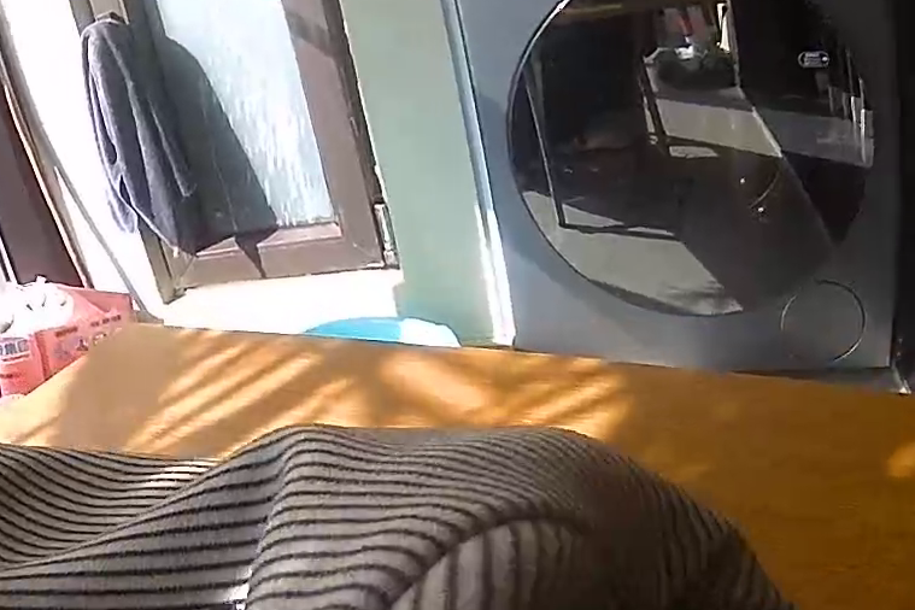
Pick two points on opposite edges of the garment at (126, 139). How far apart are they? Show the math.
Physical size ≈ 13.3 cm
Opposite edges: (97, 147), (176, 127)
Size in the image = √((176 − 97)² + (147 − 127)²) = 81 px
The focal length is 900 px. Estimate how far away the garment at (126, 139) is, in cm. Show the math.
Depth = focal length × physical size ÷ size in the image = 900 × 13.3 ÷ 81 = 147.8 cm
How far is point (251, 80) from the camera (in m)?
1.376
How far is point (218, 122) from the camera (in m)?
1.432
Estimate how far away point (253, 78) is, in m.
1.375
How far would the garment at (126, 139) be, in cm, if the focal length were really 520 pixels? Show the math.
Depth = focal length × physical size ÷ size in the image = 520 × 13.3 ÷ 81 = 85.4 cm
